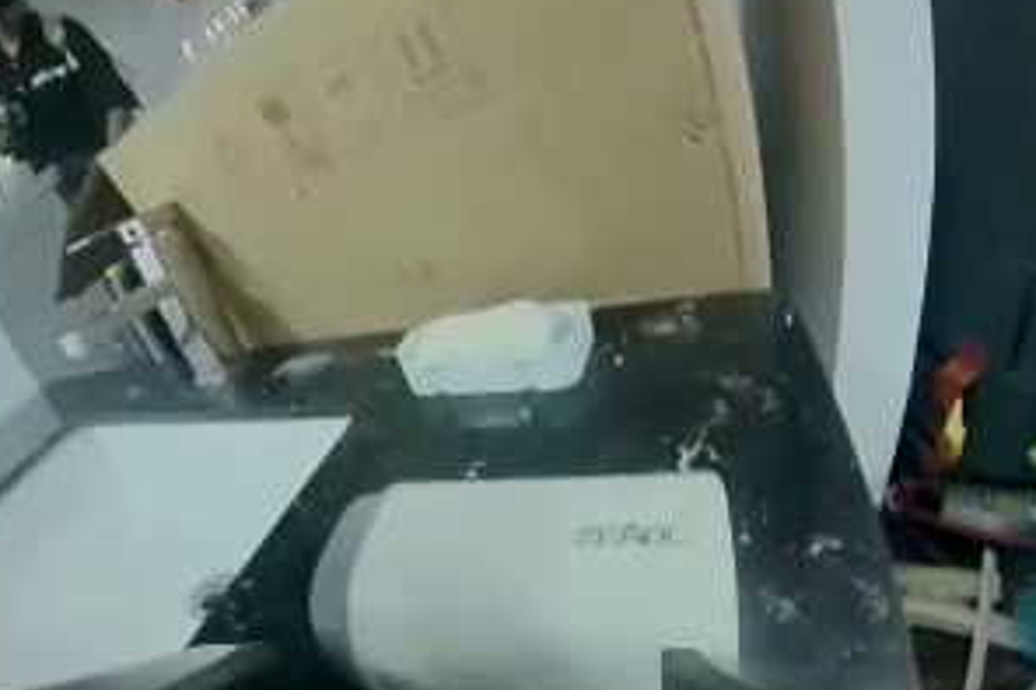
Taking its longest dimension, the white soap dish measures about 130 mm.
In terms of distance to the camera, between the black marbled sink counter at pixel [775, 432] and the open cardboard box the larger belongs to the open cardboard box.
The distance between the lens and the white soap dish is 329 mm.
